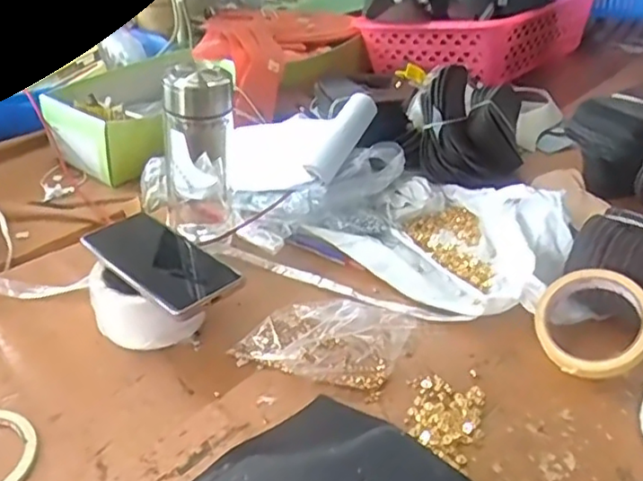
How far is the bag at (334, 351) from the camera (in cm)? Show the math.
Edge pixels: (228, 352), (417, 323)
Physical size: about 17.4 cm
Size in the image = sqrt((417 - 228)^2 + (352 - 323)^2) = 191 px
Focal length: about 640 px
Distance = focal length * physical size / size in the image = 640 * 17.4 / 191 = 58.3 cm
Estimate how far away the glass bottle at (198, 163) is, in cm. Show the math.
Edge pixels: (198, 63), (198, 242)
Physical size: about 18.4 cm
Size in the image = 242 - 63 = 179 px
Distance = focal length * physical size / size in the image = 640 * 18.4 / 179 = 65.8 cm
